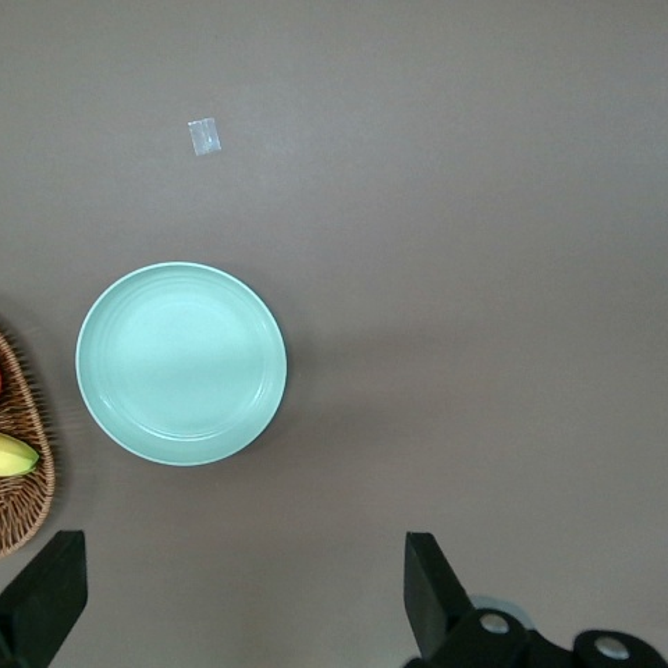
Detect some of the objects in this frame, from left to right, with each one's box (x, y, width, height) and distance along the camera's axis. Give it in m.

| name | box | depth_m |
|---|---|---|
| turquoise plate | [75, 263, 212, 203] | 0.530 |
| clear tape piece | [188, 118, 33, 38] | 0.493 |

